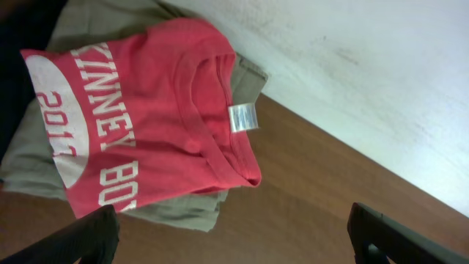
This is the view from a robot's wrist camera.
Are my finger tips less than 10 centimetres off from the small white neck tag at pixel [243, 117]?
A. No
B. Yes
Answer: A.
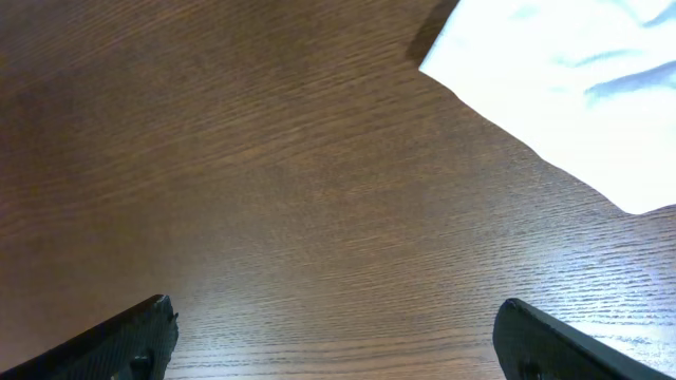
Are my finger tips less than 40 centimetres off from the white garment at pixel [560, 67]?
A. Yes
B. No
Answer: A.
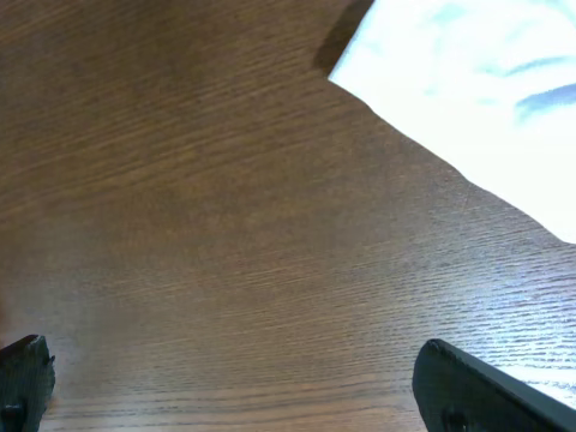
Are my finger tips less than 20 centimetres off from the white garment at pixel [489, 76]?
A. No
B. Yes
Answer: B.
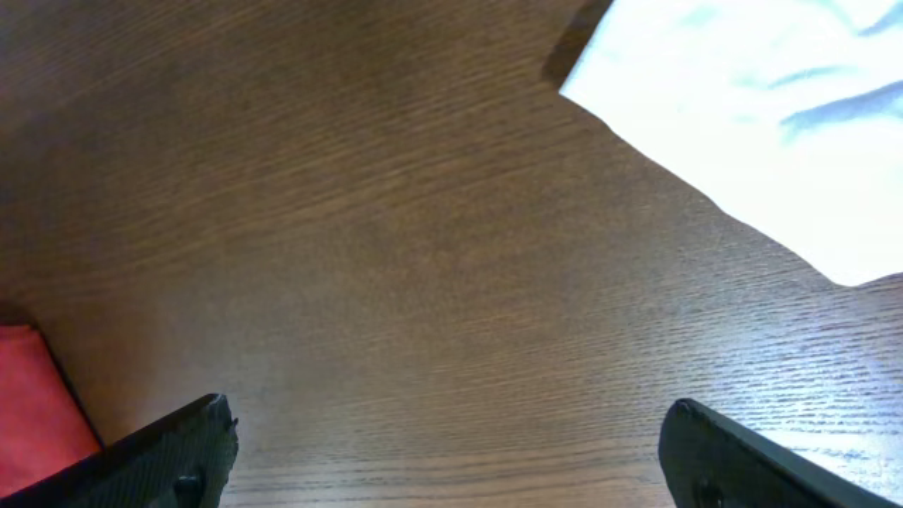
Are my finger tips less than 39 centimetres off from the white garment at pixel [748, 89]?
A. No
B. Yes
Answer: B.
